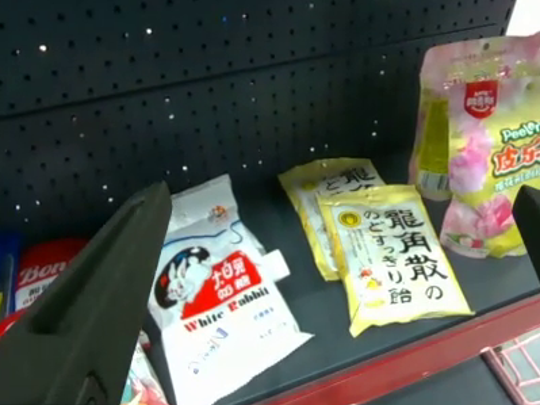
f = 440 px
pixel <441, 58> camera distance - 46 cm.
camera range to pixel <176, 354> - 42 cm.
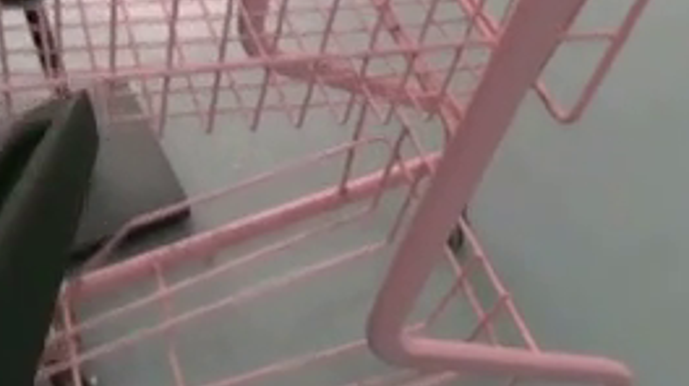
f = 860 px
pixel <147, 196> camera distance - 120 cm.
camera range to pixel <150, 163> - 123 cm.
